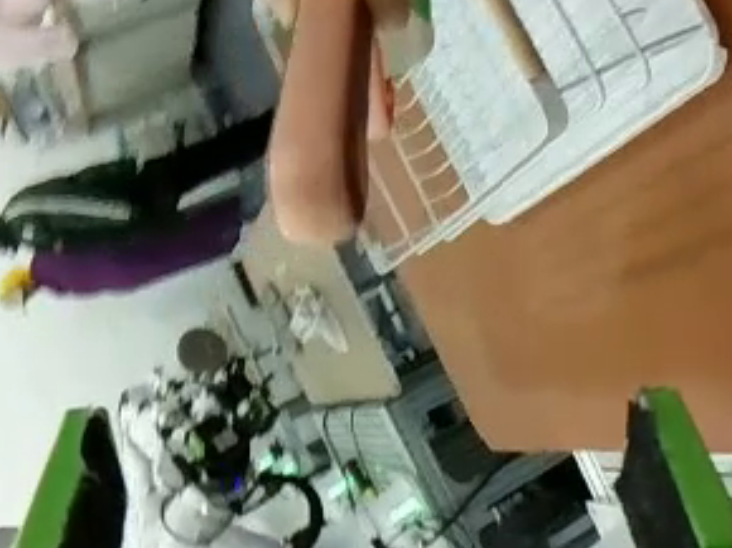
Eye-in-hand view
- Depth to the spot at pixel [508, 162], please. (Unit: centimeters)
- 85.0 centimeters
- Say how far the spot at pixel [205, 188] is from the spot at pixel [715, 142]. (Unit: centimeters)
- 414.3 centimeters
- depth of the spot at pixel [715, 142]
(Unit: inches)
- 22.5 inches
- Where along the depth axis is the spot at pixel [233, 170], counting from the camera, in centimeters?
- 437.6 centimeters
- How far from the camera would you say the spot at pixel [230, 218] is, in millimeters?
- 4839 millimeters
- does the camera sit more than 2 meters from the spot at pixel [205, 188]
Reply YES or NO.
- YES
